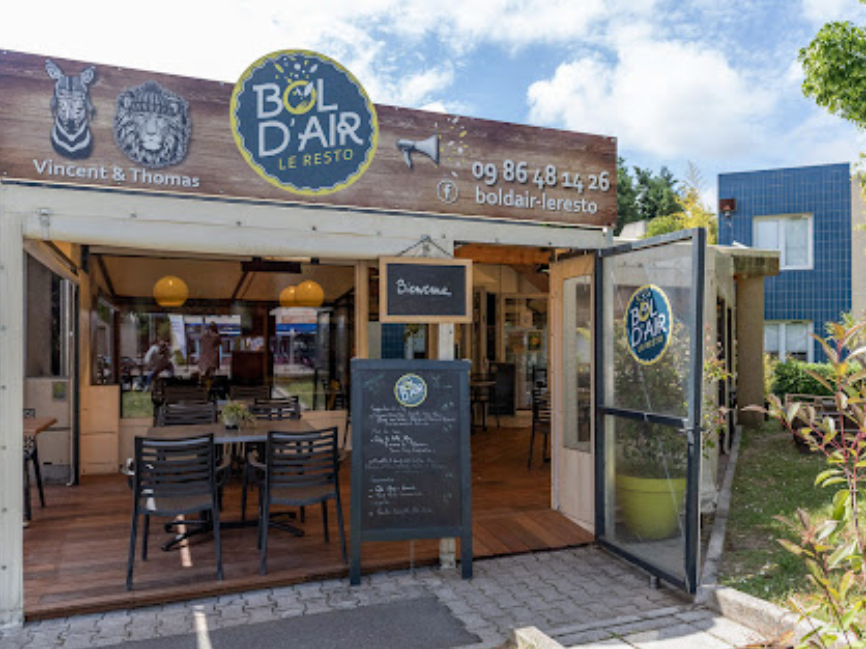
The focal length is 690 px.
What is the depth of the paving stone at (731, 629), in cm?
374.4
